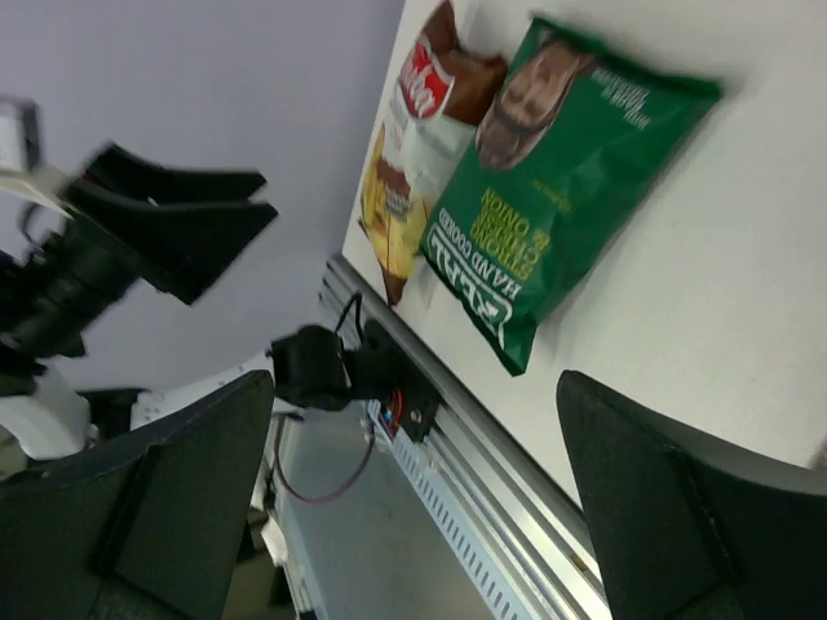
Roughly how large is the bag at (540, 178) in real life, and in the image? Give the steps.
True size: about 21.3 cm
Endpoints: (457, 296), (625, 59)
Size in pixels = sqrt((625 - 457)^2 + (296 - 59)^2) = 291 px
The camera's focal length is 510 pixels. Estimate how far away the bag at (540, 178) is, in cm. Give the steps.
Distance = focal length * true size / size in pixels = 510 * 21.3 / 291 = 37.3 cm
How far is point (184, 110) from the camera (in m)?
0.669
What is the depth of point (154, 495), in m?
0.083
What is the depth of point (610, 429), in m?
0.107
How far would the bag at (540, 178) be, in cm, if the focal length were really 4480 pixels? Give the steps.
Distance = focal length * true size / size in pixels = 4480 * 21.3 / 291 = 327.9 cm
